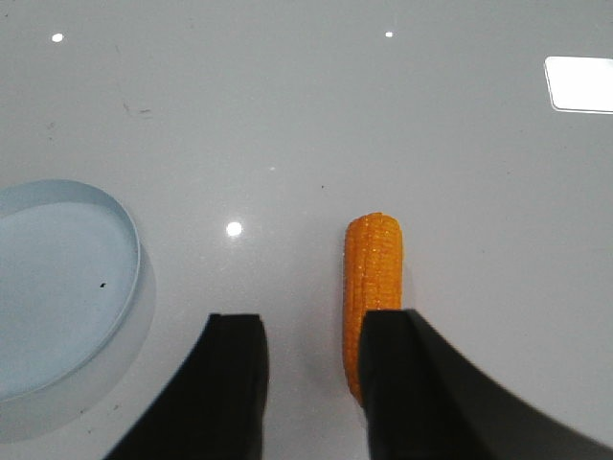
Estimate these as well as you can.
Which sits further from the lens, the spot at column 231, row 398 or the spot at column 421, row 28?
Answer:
spot at column 421, row 28
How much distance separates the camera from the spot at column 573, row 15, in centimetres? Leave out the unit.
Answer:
52.1
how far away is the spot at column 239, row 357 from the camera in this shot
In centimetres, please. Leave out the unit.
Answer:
9.5
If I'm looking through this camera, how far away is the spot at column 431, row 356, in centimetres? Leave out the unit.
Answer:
9.4
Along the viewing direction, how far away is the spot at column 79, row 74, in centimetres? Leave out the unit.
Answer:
50.6
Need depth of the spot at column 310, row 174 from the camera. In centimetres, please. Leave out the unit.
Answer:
42.3
